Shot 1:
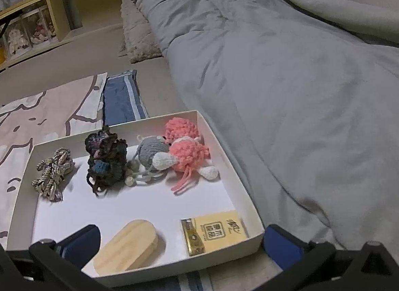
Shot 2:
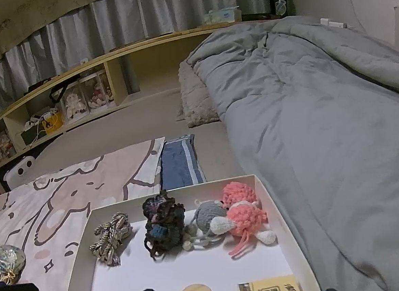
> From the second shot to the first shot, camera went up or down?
down
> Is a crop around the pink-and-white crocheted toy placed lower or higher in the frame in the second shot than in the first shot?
lower
